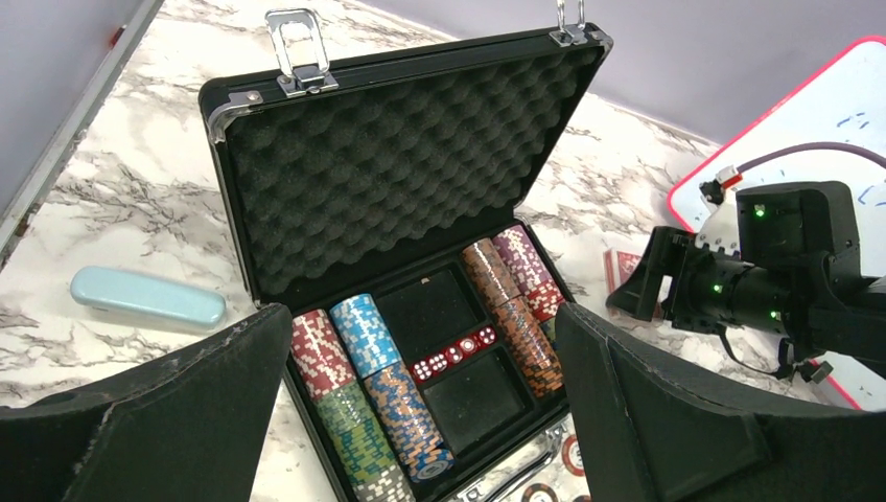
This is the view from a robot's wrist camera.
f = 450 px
* **the briefcase @ x=382, y=149 horizontal side vs hand:** left
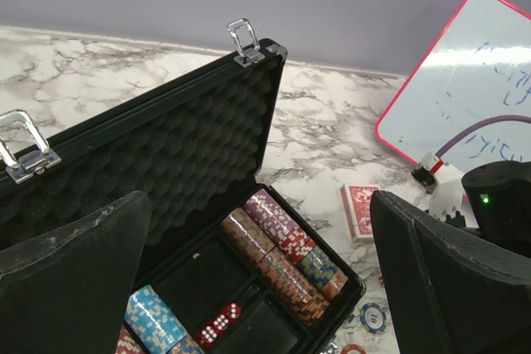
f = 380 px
* **the briefcase @ x=174, y=146 horizontal side vs hand:** left
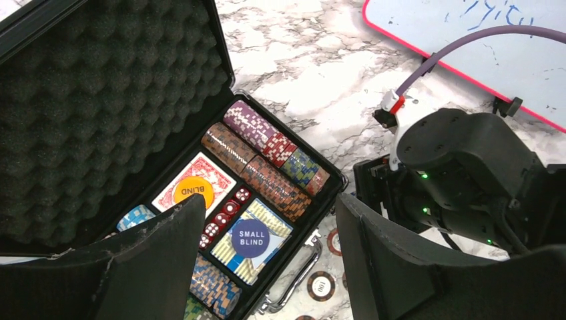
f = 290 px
* **the case @ x=57, y=33 horizontal side vs hand:** left
